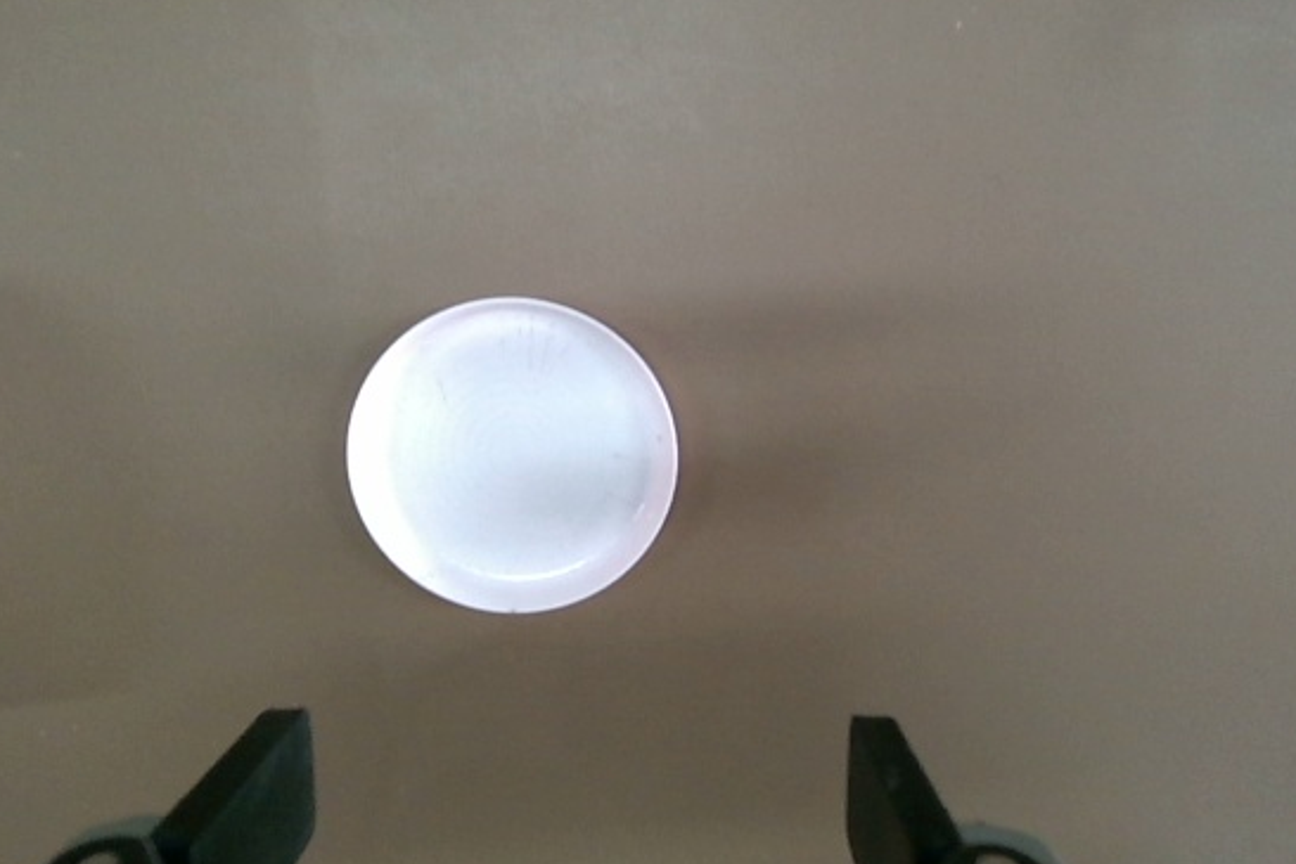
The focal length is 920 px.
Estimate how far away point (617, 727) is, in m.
0.576
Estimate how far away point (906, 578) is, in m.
0.564
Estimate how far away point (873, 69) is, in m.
0.496
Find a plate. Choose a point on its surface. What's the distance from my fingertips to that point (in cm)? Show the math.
Where the fingertips would meet: pixel (589, 737), depth ≈ 16.4 cm
Plate: pixel (510, 446), depth ≈ 52.9 cm
Forward = object depth − fingertip depth = 52.9 − 16.4 = 36.5 cm
Right of the fingertips ≈ -7.0 cm
Down from the fingertips ≈ -3.6 cm
Straight-line distance = √(forward² + right² + down²) = √(36.5² + (-7.0)² + (-3.6)²) = 37.3 cm
